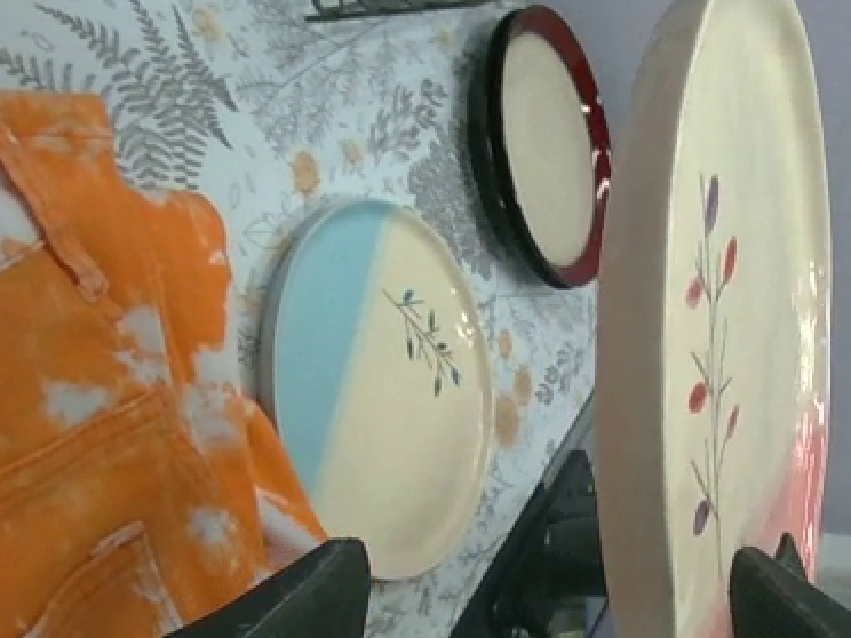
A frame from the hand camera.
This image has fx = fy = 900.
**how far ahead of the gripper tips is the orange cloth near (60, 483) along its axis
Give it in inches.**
around 3.6 in

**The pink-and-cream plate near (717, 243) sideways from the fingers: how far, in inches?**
right 1.4 in

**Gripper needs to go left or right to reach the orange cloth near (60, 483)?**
left

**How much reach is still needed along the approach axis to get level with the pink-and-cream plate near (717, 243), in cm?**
around 6.8 cm

